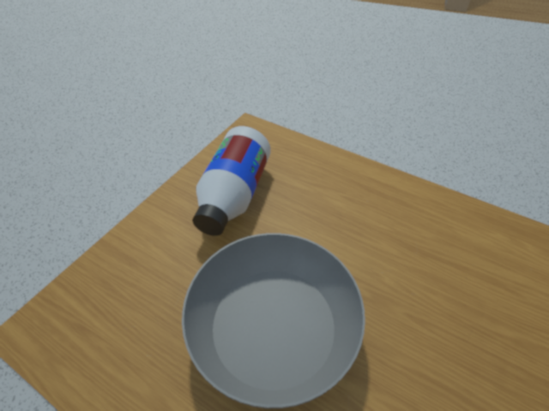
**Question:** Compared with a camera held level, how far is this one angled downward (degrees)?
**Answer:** 49

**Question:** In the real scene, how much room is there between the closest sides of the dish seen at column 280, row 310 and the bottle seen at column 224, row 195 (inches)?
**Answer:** 1.0

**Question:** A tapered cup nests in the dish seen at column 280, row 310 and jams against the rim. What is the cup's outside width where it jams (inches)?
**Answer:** 5.1

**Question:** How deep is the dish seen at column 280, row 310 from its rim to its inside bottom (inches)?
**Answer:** 1.3

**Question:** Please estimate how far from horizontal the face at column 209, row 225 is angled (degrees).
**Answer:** 90

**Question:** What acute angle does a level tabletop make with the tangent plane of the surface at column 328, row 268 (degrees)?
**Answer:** 67

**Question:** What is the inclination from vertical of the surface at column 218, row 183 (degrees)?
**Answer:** 60

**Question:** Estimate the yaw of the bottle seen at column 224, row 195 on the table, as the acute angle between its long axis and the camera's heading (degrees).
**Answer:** 16

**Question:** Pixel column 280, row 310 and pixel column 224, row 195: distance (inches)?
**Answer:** 4.4

